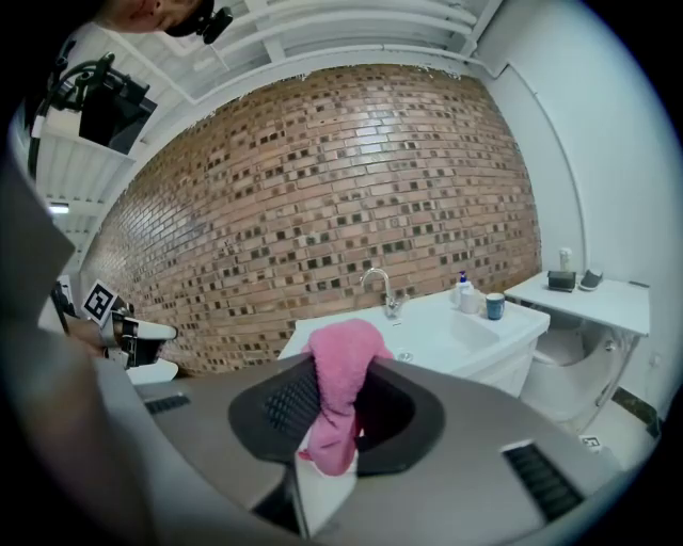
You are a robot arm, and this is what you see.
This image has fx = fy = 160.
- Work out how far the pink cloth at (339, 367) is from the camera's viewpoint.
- 8.2 cm
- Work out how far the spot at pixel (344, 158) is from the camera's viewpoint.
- 75.1 cm
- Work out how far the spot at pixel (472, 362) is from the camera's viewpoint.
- 34.4 cm
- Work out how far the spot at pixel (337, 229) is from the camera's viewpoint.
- 79.5 cm
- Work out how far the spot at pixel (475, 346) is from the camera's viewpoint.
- 46.7 cm
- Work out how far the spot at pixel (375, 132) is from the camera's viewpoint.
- 72.7 cm
